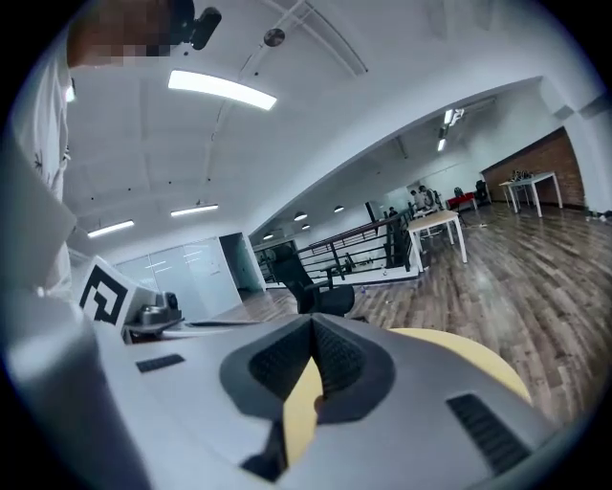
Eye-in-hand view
**Question:** Estimate depth: the point at (282, 308). In m, please. A rough figure will do.
**Answer:** 2.8

**Question:** Which is nearer to us in this shot, the point at (288, 278) or the point at (277, 306)?
**Answer:** point at (288, 278)

**Question:** How far back from the lens is the point at (287, 253)? In m, please. A rough figure will do.
**Answer:** 1.6

**Question:** Between the point at (357, 281) and the point at (396, 322), what's closest to the camera?
**Answer:** point at (396, 322)

**Question:** What distance separates the point at (440, 237) from the camera? In m, please. A rough figure will do.
**Answer:** 3.0

**Question:** Distance between the point at (287, 253) and the point at (277, 306) please
In m, please. A rough figure will do.
**Answer:** 2.0

